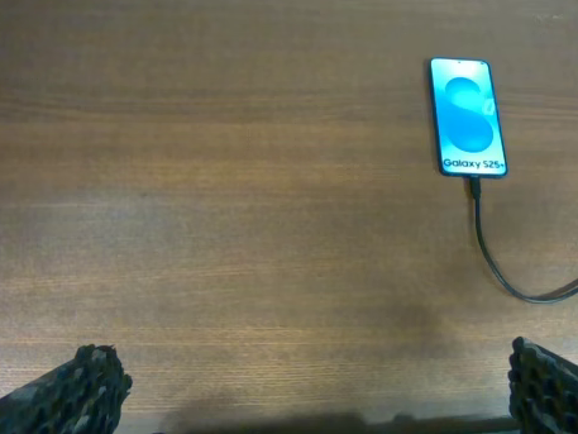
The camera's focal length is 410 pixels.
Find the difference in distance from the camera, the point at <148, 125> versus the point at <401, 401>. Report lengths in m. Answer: 0.092 metres
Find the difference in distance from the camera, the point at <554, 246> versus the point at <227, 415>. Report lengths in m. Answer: 0.061 metres
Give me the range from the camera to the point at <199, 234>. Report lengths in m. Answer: 0.407 metres
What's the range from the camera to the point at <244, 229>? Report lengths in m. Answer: 0.411 metres
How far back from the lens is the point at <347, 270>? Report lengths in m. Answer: 0.398 metres
